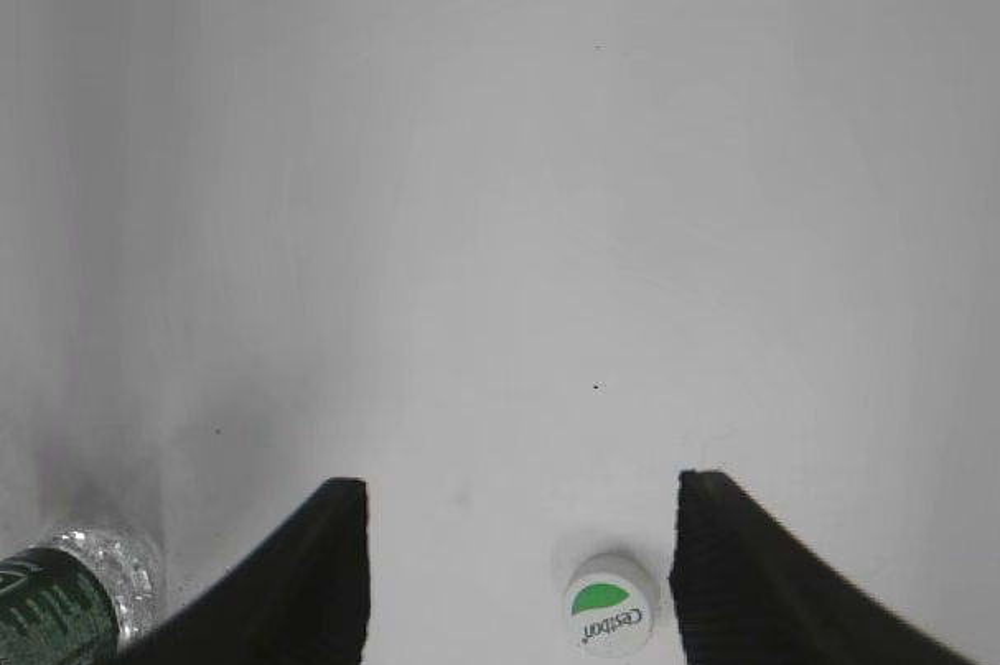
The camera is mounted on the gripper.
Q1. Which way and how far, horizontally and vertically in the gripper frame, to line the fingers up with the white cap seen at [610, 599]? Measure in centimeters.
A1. 3.0 centimeters right, then 10.3 centimeters down

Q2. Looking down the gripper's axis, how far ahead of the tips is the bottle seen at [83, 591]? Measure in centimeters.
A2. 14.6 centimeters

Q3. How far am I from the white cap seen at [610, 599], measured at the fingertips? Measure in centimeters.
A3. 15.0 centimeters

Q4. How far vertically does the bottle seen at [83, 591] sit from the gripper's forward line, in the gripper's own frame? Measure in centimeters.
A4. 12.9 centimeters down

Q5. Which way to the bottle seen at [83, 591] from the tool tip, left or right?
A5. left

